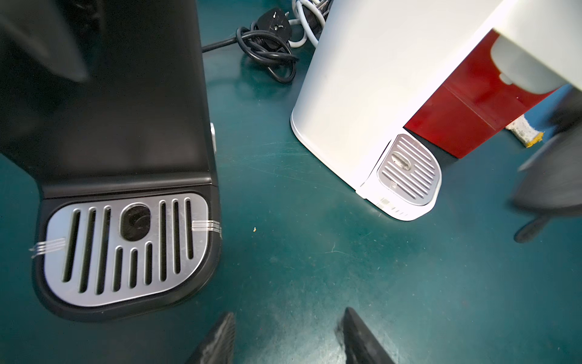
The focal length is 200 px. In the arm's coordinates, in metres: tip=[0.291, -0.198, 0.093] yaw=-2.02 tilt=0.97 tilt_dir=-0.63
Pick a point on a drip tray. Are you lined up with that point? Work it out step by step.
Drip tray: pixel (132, 252)
Going straight down, the gripper lands at: (262, 300)
Gap right in the image ≈ -0.096 m
Gap up in the image ≈ 0.029 m
Image right, in the arm's axes = (cos(yaw), sin(yaw)) = (cos(-2.02), sin(-2.02)) = (-0.434, -0.901)
Image up, in the arm's axes = (-sin(yaw), cos(yaw)) = (0.901, -0.434)
Move = gap right · image right + gap up · image up = -0.096 · (-0.434, -0.901) + 0.029 · (0.901, -0.434) = (0.068, 0.074) m
Goal = tip + move = (0.291, -0.198) + (0.068, 0.074) = (0.359, -0.124) m
Distance to move = √(0.068² + 0.074²) = 0.100 m
Lined up (within 0.02 m)? 0.100 ≥ 0.02, so no
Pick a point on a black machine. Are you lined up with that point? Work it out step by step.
Black machine: pixel (108, 130)
Going straight down, the gripper lands at: (262, 300)
Gap right in the image ≈ -0.109 m
Gap up in the image ≈ 0.086 m
Image right, in the arm's axes = (cos(yaw), sin(yaw)) = (cos(-2.02), sin(-2.02)) = (-0.434, -0.901)
Image up, in the arm's axes = (-sin(yaw), cos(yaw)) = (0.901, -0.434)
Move = gap right · image right + gap up · image up = -0.109 · (-0.434, -0.901) + 0.086 · (0.901, -0.434) = (0.125, 0.061) m
Goal = tip + move = (0.291, -0.198) + (0.125, 0.061) = (0.416, -0.137) m
Distance to move = √(0.125² + 0.061²) = 0.139 m
Lined up (within 0.02 m)? 0.139 ≥ 0.02, so no
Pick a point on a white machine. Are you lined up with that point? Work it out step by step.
White machine: pixel (391, 49)
Going straight down, the gripper lands at: (262, 300)
Gap right in the image ≈ 0.060 m
Gap up in the image ≈ 0.140 m
Image right, in the arm's axes = (cos(yaw), sin(yaw)) = (cos(-2.02), sin(-2.02)) = (-0.434, -0.901)
Image up, in the arm's axes = (-sin(yaw), cos(yaw)) = (0.901, -0.434)
Move = gap right · image right + gap up · image up = 0.060 · (-0.434, -0.901) + 0.140 · (0.901, -0.434) = (0.100, -0.115) m
Goal = tip + move = (0.291, -0.198) + (0.100, -0.115) = (0.391, -0.313) m
Distance to move = √(0.100² + (-0.115)²) = 0.152 m
Lined up (within 0.02 m)? 0.152 ≥ 0.02, so no
